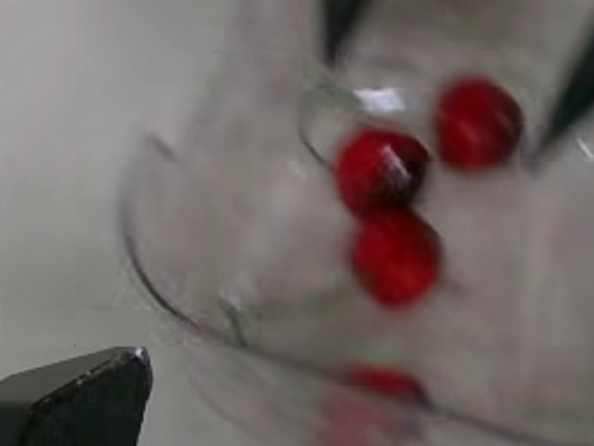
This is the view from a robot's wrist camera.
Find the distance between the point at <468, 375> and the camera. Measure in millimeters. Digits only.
267

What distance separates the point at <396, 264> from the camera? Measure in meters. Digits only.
0.27

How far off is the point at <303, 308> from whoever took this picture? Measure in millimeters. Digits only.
285

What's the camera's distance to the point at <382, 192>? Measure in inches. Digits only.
11

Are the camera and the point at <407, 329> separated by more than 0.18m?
Yes

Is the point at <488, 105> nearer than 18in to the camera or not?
Yes

